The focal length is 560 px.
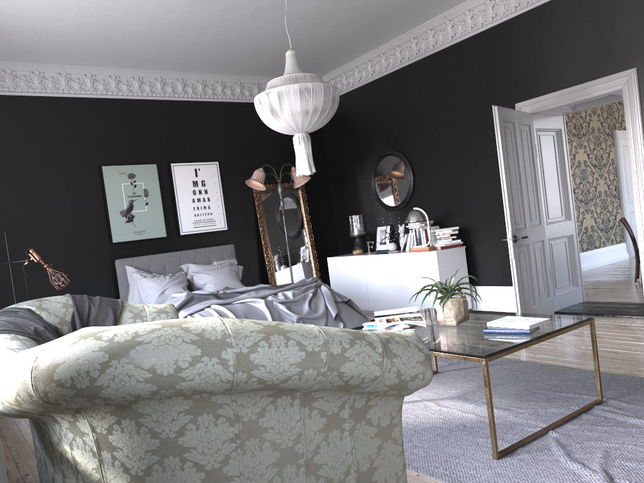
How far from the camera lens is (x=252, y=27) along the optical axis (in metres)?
6.85

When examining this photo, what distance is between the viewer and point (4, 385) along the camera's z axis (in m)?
1.69

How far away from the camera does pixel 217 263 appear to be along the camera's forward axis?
8300 millimetres

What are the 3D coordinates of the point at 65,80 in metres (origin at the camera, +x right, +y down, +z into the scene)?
(-3.37, -2.27, 7.33)

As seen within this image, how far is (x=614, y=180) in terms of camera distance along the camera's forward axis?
10.9m

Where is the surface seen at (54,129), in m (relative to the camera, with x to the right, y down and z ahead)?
(-3.50, -1.61, 7.29)

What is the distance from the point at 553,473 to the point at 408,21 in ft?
20.2

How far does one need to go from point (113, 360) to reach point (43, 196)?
6.56m

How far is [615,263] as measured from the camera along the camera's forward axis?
1050cm

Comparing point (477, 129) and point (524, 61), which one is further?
point (477, 129)

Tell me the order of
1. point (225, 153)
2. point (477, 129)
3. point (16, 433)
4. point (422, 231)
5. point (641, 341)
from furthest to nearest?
1. point (225, 153)
2. point (422, 231)
3. point (477, 129)
4. point (641, 341)
5. point (16, 433)

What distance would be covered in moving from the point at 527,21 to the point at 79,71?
5.68m

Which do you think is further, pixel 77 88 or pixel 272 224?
pixel 272 224

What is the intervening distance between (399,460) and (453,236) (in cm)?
553

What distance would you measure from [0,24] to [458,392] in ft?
19.1

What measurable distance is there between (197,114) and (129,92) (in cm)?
105

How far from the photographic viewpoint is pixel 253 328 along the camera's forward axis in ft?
5.30

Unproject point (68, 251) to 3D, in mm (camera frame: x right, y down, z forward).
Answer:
(-3337, -10, 7331)

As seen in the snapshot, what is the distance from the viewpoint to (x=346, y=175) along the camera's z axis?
944 centimetres

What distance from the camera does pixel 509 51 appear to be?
6641mm

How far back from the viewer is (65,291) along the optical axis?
7297mm

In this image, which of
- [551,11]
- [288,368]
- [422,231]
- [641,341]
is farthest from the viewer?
[422,231]

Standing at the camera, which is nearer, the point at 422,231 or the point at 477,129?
the point at 477,129
